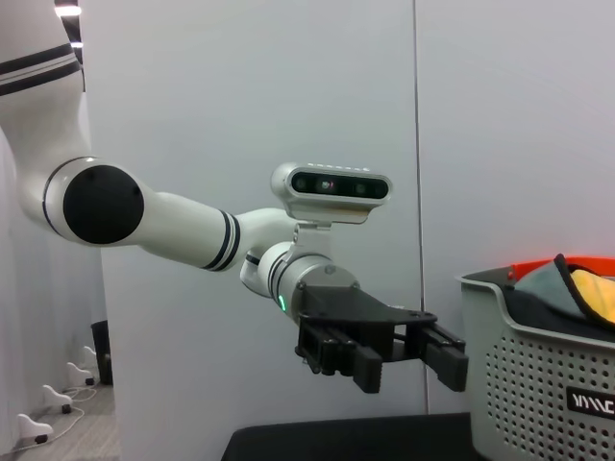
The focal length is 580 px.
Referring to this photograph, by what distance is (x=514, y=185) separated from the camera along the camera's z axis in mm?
719

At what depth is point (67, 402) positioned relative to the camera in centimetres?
238.7

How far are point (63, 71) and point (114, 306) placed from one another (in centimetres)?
38.2

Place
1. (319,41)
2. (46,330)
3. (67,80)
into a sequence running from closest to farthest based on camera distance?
(67,80), (319,41), (46,330)

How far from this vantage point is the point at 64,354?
104.80 inches

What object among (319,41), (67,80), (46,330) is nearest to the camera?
(67,80)

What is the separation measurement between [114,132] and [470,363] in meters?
0.481

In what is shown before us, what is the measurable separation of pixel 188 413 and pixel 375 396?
230 millimetres

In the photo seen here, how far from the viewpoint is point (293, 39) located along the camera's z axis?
690 mm

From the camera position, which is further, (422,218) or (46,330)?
(46,330)

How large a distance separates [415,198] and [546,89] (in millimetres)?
208

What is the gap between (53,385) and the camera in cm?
252.8

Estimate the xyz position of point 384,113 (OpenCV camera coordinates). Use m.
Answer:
(0.085, -0.143, 0.700)

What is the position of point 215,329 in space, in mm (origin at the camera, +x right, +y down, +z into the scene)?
(-120, 119, 710)

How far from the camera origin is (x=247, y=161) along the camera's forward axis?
0.701 m

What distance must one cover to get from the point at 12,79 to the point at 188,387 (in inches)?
17.69

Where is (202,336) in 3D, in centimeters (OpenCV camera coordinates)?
(-13.6, 12.7, 71.1)

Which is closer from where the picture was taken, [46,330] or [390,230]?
[390,230]

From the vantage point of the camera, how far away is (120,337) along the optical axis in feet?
2.336

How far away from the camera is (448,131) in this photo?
0.707m

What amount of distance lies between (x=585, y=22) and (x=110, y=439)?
2.019 metres

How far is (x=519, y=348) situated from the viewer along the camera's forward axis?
0.537 meters
